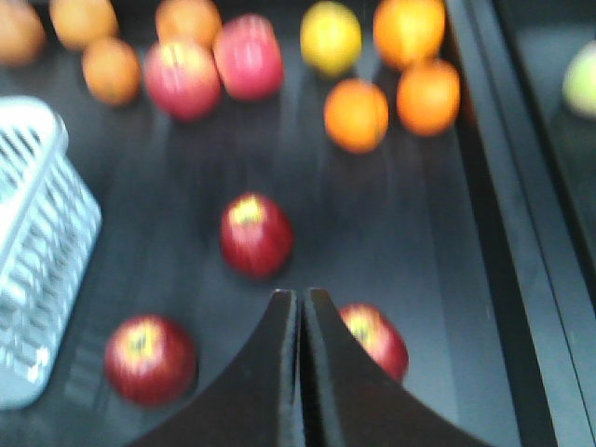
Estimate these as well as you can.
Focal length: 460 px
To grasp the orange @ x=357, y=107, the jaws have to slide right.
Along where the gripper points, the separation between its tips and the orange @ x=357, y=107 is 42.4 cm.
